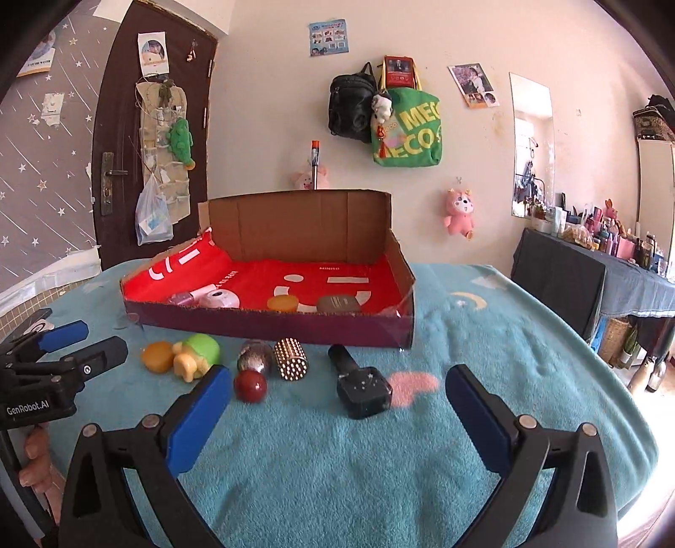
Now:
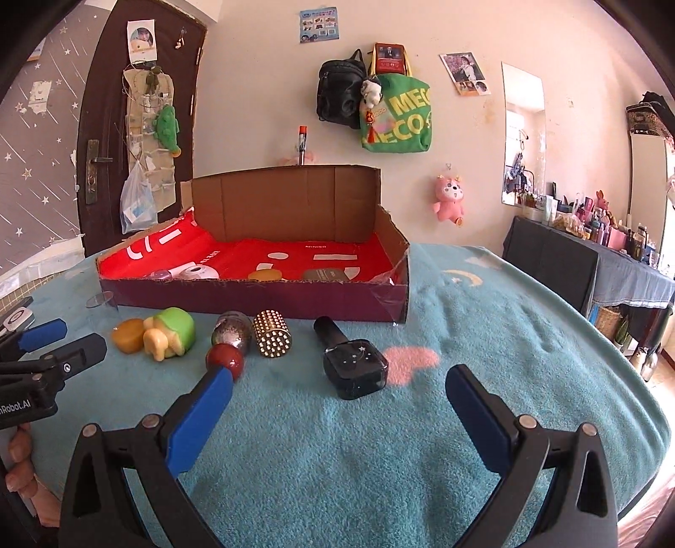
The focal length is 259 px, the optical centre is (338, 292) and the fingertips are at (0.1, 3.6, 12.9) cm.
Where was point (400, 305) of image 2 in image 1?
[406, 334]
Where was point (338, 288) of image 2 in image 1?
[350, 320]
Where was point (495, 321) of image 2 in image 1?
[494, 345]
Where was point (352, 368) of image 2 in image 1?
[361, 392]
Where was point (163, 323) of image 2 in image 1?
[191, 349]
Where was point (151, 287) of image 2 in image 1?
[177, 312]
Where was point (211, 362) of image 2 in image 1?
[238, 386]
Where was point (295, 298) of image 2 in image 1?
[311, 327]
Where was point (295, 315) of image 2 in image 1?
[311, 341]
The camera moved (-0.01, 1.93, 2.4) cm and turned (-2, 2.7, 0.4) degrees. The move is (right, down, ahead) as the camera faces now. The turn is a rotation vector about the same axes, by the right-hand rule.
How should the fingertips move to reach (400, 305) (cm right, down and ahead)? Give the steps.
Same point in image 1: (406, 334)
Lens distortion: small
With the camera's turn undone = (406, 334) rotated by (2, -2.7, -0.4) degrees = (393, 324)
Parallax in y = 324 - 305 = 19 px
Pixels from centre = 324 - 292 = 32 px
Depth = (focal length * move down - pixels from centre * move ahead) / parallax = (259 * 1.93 - 32 * 2.4) / 19 = (499.87 - 76.8) / 19 = 423.07 / 19 = 22.3 cm
Right of the camera ≈ 5.5 cm
Down from the camera ≈ 1.2 cm
Offset = (right, down, depth) - fingertips = (5.5, 1.2, 22.3) - (0.1, 3.6, 12.9) = (5.4, -2.4, 9.4) cm
Between the fingers? no
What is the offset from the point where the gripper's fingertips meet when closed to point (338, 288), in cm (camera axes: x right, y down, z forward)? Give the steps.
Same point in image 1: (350, 320)
Lens distortion: small
With the camera's turn undone = (350, 320) rotated by (2, -2.7, -0.4) degrees = (338, 311)
Parallax in y = 311 - 288 = 23 px
Pixels from centre = 311 - 292 = 19 px
Depth = (focal length * move down - pixels from centre * move ahead) / parallax = (259 * 1.93 - 19 * 2.4) / 23 = (499.87 - 45.6) / 23 = 454.27 / 23 = 19.8 cm
Right of the camera = (x - centre x) * depth / focal length = (338 - 338) * 19.8 / 259 = 0.0 cm
Down from the camera = (y - centre y) * depth / focal length = (288 - 292) * 19.8 / 259 = -0.3 cm
Offset = (right, down, depth) - fingertips = (0.0, -0.3, 19.8) - (0.1, 3.6, 12.9) = (-0.1, -3.9, 6.9) cm
Between the fingers? no
